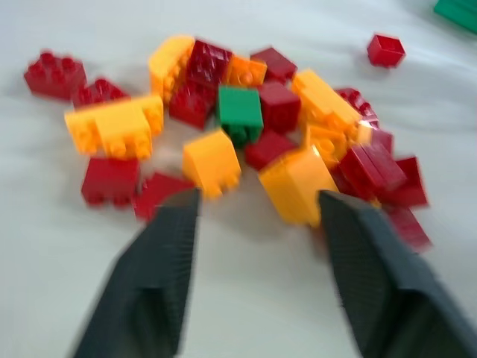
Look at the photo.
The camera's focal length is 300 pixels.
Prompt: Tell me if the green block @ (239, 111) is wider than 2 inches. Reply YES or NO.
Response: NO

